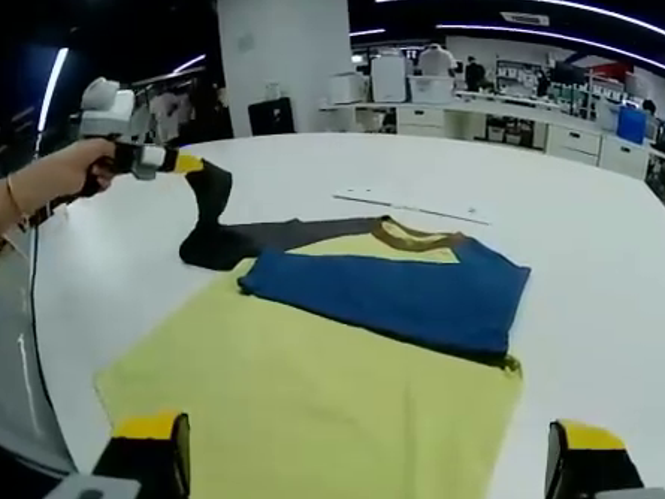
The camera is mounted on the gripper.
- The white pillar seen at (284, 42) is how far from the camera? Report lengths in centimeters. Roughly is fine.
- Looks like 251cm.
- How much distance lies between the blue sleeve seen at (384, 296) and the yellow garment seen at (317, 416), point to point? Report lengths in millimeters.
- The distance is about 145mm.
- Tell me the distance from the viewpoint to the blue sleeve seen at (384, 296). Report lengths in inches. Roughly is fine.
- I'd say 12in.
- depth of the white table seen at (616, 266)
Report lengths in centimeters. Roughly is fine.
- Depth: 30cm.
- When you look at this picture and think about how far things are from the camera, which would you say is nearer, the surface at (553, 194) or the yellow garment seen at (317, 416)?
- Going with the yellow garment seen at (317, 416).
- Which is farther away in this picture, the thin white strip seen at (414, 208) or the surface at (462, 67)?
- My answer is the surface at (462, 67).
